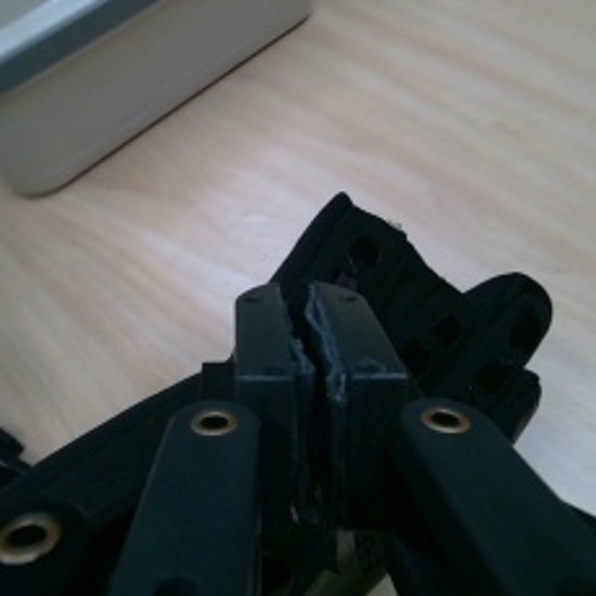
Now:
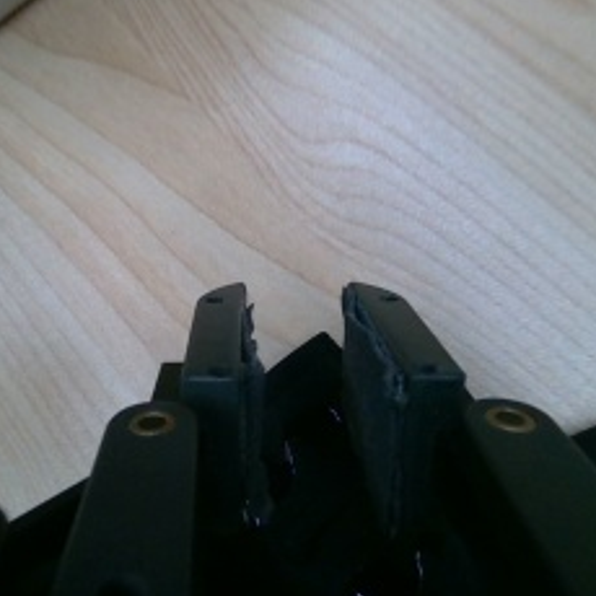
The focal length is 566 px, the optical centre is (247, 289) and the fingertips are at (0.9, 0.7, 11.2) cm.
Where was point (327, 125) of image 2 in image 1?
[249, 207]
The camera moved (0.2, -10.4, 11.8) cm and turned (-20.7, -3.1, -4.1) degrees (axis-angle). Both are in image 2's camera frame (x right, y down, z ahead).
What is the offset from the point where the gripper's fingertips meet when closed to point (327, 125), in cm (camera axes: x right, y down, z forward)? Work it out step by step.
Match in image 1: (249, 207)
Lens distortion: small
Without the rotation = (249, 207) rotated by (20.7, 3.1, 4.1) degrees = (297, -23)
Disparity in y = -23 - 125 = -148 px
Pixels from centre = -23 - 289 = -312 px
Depth = (focal length · move down - pixels from centre · move ahead) / disparity = (566 · (-10.4) - (-312) · 11.8) / (-148) = (-5886.4 - (-3681.6)) / (-148) = -2204.8 / (-148) = 14.9 cm
Right of the camera = (x - centre x) · depth / focal length = (327 - 247) · 14.9 / 566 = 2.1 cm
Down from the camera = (y - centre y) · depth / focal length = (125 - 289) · 14.9 / 566 = -4.3 cm
From the fingertips = (right, down, depth) - fingertips = (2.1, -4.3, 14.9) - (0.9, 0.7, 11.2) = (1.2, -5.0, 3.7) cm
Between the fingers? no
